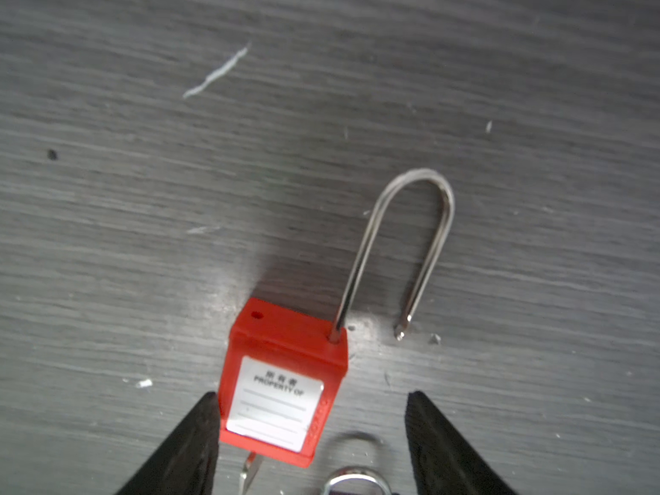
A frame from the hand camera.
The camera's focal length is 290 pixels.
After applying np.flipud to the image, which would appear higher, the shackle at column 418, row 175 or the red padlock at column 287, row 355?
the red padlock
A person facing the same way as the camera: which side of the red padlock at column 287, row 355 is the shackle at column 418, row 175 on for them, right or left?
right
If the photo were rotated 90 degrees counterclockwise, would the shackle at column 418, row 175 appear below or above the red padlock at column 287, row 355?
above
